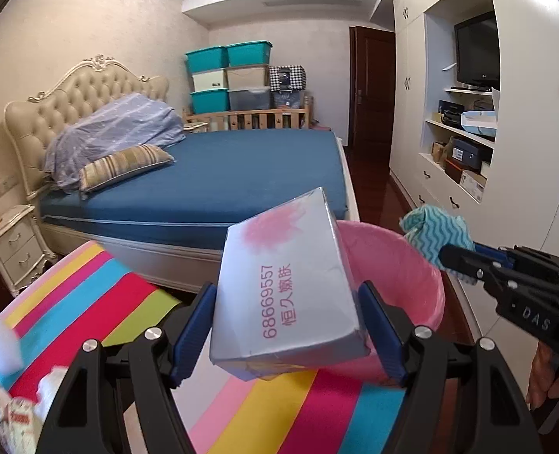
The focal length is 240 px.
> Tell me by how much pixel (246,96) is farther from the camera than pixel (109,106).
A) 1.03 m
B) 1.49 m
B
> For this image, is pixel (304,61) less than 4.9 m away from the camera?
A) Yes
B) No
A
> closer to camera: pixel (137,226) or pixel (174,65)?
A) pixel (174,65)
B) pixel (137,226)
B
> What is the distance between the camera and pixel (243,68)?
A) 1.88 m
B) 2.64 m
B
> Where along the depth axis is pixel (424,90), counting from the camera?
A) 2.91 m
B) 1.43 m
B
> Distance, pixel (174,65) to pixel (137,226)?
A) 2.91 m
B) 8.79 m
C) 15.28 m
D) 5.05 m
A
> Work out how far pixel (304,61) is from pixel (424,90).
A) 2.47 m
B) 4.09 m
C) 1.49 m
A
